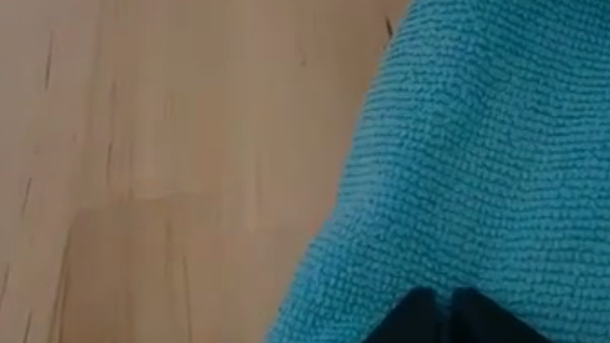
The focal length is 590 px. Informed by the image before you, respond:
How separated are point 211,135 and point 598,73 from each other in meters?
0.092

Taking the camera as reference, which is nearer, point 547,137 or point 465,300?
point 465,300

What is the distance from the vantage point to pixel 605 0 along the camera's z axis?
4.85 inches

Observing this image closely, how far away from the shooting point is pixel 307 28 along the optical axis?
0.520 feet

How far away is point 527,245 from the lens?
11.0 centimetres

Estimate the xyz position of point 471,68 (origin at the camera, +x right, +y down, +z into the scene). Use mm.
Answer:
(35, -22, 123)

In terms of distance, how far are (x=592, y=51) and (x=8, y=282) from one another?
0.145m

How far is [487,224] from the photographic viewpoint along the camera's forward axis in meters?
0.115

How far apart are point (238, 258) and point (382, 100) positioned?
0.048 m

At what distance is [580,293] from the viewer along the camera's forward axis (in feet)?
0.336

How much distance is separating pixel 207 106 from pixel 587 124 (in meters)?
0.092

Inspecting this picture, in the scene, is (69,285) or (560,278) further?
(69,285)

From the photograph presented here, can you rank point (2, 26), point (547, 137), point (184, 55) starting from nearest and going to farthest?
point (547, 137)
point (184, 55)
point (2, 26)

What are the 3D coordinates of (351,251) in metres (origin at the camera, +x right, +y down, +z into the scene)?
(0.009, 0.016, 0.114)

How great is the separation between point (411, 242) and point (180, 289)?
5.5 cm

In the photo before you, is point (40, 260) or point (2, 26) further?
point (2, 26)

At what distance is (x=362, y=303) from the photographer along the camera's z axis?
0.111m

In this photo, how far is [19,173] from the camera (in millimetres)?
164

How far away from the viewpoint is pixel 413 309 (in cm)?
9.1

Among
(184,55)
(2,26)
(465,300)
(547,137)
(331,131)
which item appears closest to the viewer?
(465,300)

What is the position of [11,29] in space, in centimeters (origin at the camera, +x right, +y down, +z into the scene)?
(-8.3, -4.0, 18.9)

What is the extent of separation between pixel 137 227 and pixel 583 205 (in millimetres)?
102

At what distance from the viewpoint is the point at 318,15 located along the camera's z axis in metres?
0.160
